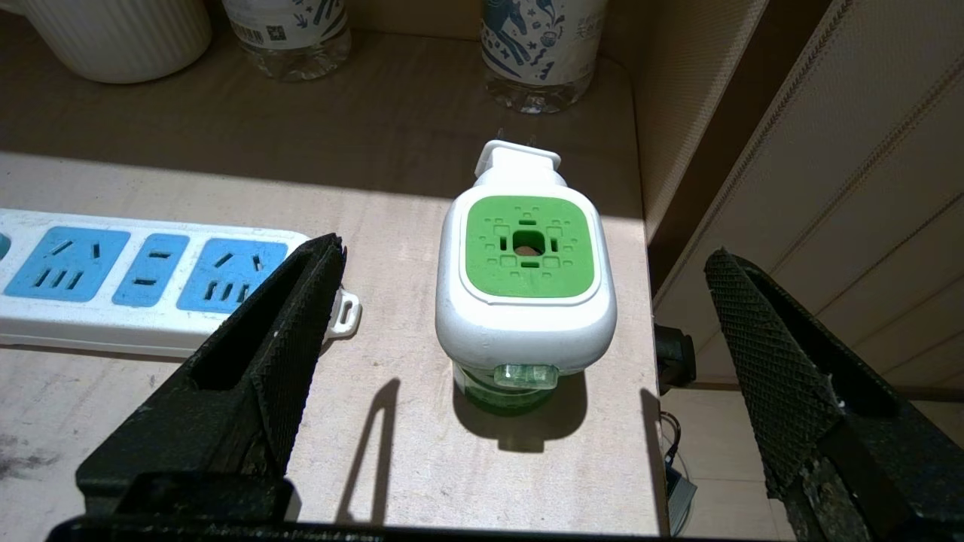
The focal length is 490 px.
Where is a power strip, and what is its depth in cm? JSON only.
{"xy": [122, 284], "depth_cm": 19.4}
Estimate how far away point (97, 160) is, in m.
0.274
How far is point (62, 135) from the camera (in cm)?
28.5
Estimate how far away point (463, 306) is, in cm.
13.2
